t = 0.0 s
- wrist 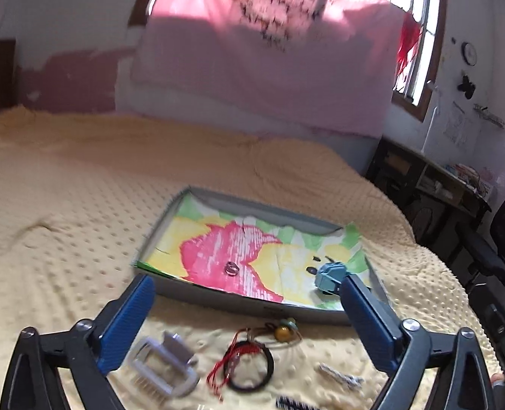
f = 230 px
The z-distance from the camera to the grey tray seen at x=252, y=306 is twenty-four centimetres.
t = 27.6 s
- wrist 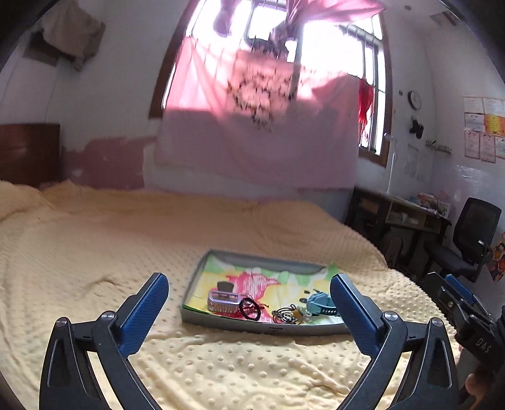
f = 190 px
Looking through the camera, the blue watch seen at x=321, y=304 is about thirty-four centimetres away.
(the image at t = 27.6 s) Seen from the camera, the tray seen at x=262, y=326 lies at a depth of twenty-nine centimetres.
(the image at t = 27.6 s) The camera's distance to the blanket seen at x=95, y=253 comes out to forty centimetres.
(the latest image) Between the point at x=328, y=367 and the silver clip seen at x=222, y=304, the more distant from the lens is the silver clip seen at x=222, y=304.
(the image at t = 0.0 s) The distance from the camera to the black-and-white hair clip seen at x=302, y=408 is fifteen centimetres.
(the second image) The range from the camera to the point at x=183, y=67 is ninety-three centimetres.
